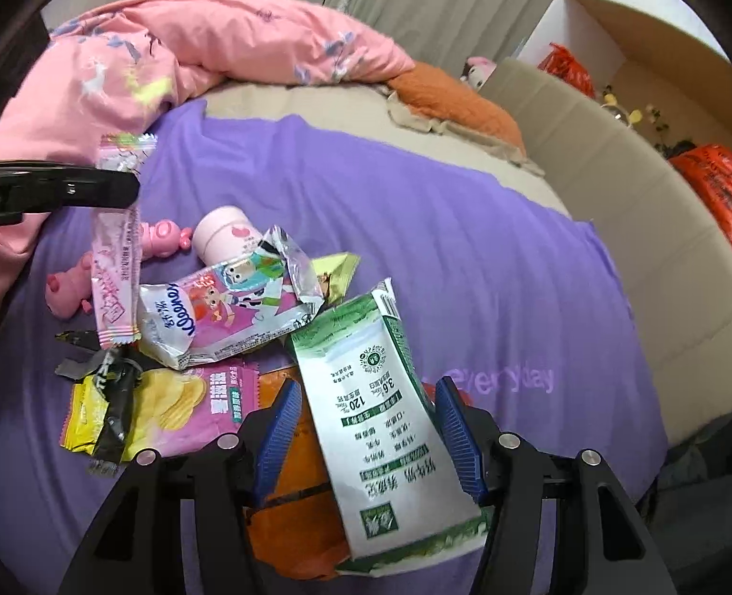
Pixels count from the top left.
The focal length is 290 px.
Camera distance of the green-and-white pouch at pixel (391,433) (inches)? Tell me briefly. 4 inches, roughly.
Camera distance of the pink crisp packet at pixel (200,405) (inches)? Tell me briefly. 5 inches, roughly.
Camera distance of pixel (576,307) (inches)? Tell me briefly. 14 inches, roughly.
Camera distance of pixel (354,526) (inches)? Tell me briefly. 3 inches, roughly.
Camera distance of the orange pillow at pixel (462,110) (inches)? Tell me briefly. 22 inches, roughly.
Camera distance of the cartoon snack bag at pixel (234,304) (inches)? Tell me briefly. 6 inches, roughly.
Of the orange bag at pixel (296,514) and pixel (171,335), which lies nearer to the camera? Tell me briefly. The orange bag at pixel (296,514), by the look of it.
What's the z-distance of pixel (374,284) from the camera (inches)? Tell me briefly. That's 10 inches.
